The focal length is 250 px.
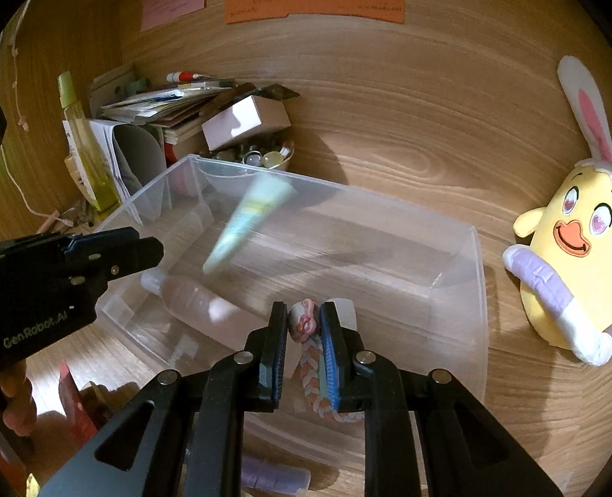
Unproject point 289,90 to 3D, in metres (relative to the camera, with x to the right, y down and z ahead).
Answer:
(-0.017, -0.173, 0.230)

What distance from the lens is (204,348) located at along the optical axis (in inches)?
6.39

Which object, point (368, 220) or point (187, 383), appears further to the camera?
point (368, 220)

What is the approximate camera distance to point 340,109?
240 mm

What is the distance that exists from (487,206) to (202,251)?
0.323m

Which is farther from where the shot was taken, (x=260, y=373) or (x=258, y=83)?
(x=258, y=83)

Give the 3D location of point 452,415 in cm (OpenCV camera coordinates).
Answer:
(4.1, 4.6, 4.8)

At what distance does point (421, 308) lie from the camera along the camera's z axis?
0.619 feet

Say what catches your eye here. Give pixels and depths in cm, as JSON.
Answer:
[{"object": "charm", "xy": [305, 324], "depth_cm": 10.6}]

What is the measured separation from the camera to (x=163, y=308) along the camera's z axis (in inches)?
7.20

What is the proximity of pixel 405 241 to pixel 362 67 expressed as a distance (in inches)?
7.07

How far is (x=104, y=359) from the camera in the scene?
5.58 inches

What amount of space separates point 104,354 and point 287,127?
30.8 cm

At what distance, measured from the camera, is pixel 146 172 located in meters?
0.223

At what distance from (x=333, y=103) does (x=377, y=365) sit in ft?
0.845

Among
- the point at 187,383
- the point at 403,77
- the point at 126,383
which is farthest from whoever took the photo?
the point at 403,77

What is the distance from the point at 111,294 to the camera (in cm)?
15.4

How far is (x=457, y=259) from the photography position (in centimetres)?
16.4
